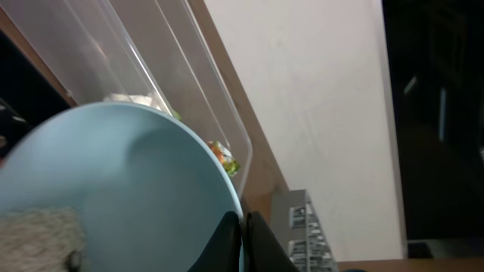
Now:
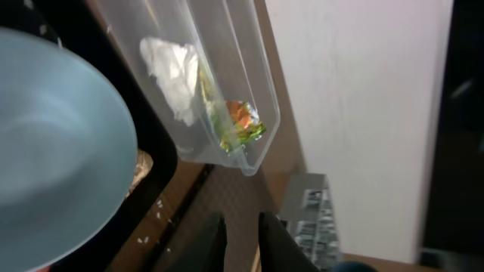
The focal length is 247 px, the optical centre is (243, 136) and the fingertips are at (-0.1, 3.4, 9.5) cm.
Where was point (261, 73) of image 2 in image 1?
[226, 107]
